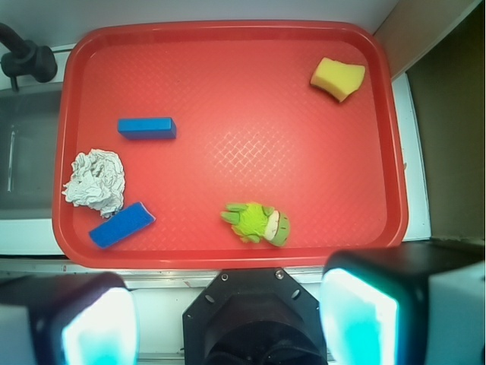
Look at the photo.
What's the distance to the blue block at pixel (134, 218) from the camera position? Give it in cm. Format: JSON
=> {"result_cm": 27.0}
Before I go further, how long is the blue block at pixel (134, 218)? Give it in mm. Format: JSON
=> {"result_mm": 69}
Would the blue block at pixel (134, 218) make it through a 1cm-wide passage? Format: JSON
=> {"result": false}
